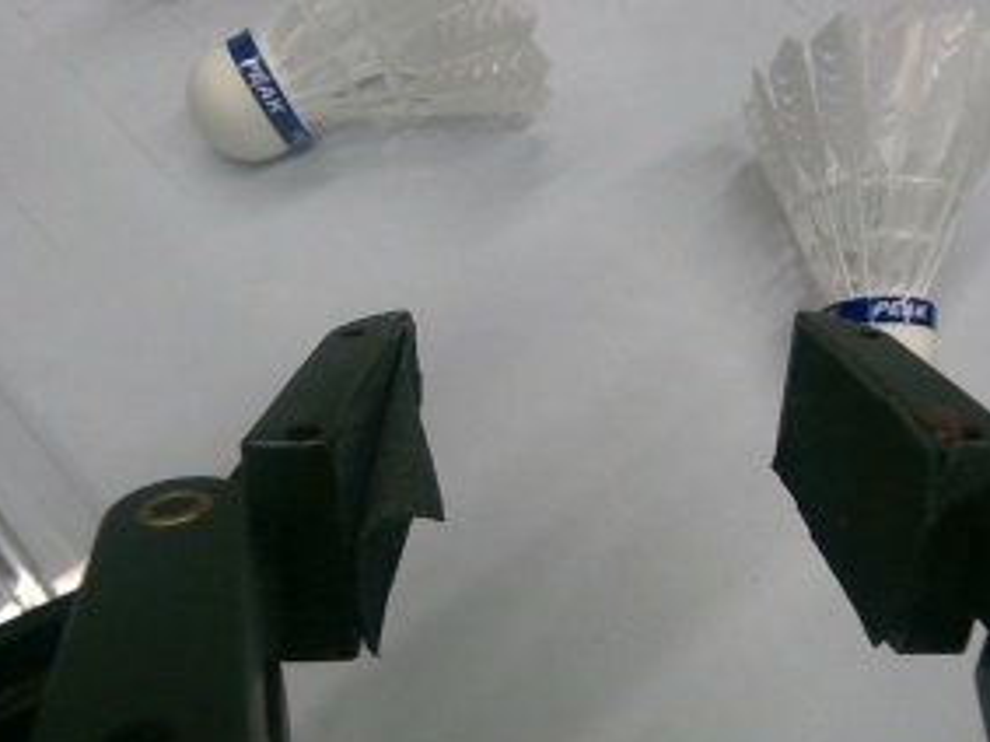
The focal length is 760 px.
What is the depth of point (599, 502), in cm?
16.7
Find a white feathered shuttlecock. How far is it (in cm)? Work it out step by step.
Position in the image: (876, 110)
Opposite edges: (750, 122), (970, 191)
Size in pixels = sqrt((970 - 750)**2 + (191 - 122)**2) = 231 px
Actual size ~ 5.2 cm
Depth = focal length * actual size / size in pixels = 760 * 5.2 / 231 = 17.1 cm
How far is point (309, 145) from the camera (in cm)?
19.2
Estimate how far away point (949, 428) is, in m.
0.08
